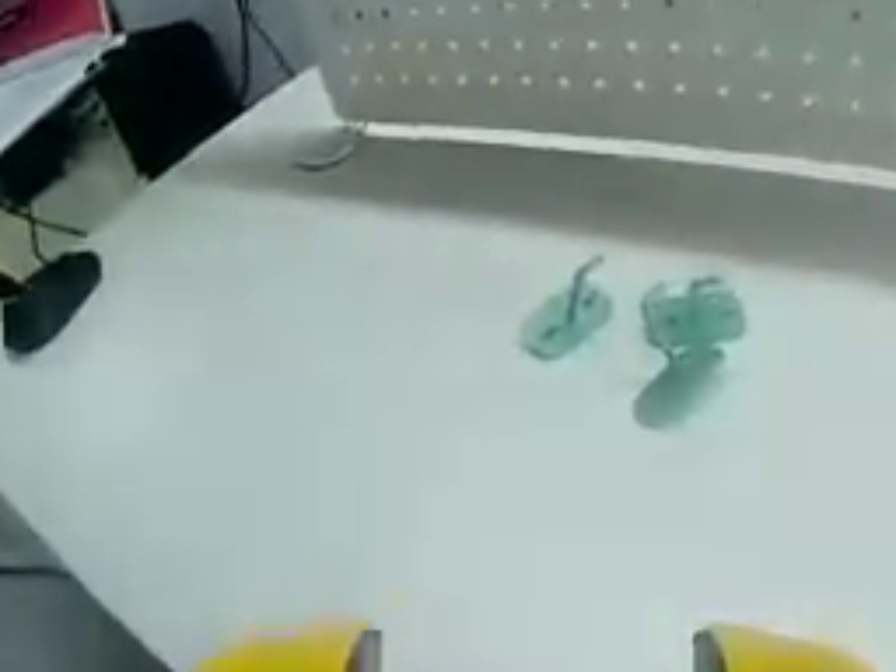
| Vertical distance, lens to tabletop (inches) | 9 |
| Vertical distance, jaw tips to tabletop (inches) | 4 |
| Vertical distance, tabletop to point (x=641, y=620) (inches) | 0 |
